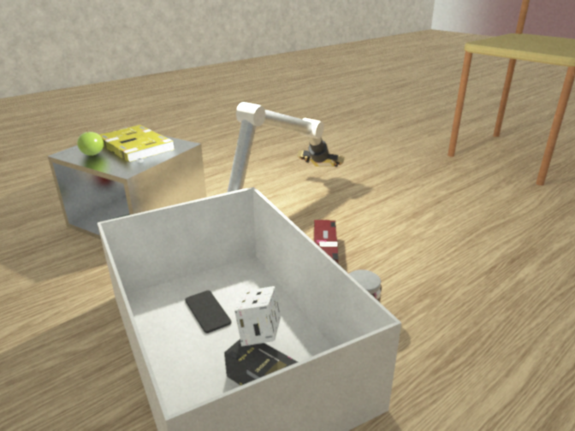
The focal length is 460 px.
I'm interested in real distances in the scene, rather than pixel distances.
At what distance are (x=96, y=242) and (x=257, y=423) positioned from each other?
0.918m

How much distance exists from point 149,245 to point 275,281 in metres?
0.338

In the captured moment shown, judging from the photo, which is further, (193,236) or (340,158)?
(340,158)

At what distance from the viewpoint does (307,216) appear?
5.083 feet

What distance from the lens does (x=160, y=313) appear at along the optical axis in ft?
3.703

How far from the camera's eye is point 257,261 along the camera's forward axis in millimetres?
1320

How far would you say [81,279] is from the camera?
125.6cm

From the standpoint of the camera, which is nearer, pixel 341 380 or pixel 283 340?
pixel 341 380

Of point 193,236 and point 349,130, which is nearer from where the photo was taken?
point 193,236

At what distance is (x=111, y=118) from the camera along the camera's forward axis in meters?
2.515

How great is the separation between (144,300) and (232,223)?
0.299 m

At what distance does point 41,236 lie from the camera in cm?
145.1

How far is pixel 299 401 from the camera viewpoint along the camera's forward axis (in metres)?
0.741

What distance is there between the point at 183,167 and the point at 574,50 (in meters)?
1.408

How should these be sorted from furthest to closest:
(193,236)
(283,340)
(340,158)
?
(340,158) > (193,236) > (283,340)

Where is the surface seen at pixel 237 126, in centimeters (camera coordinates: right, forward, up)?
(-25.6, 237.2, 45.2)

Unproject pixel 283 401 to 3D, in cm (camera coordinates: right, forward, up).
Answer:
(-0.6, 72.1, -28.9)

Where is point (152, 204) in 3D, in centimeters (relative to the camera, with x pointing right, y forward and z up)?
(-39.0, 134.3, 3.1)

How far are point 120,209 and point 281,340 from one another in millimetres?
820

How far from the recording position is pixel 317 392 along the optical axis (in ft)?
2.471

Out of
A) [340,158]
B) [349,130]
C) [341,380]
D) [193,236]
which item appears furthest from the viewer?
[349,130]

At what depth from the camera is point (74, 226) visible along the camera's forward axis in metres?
1.478

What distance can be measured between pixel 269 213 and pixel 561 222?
38.85 inches
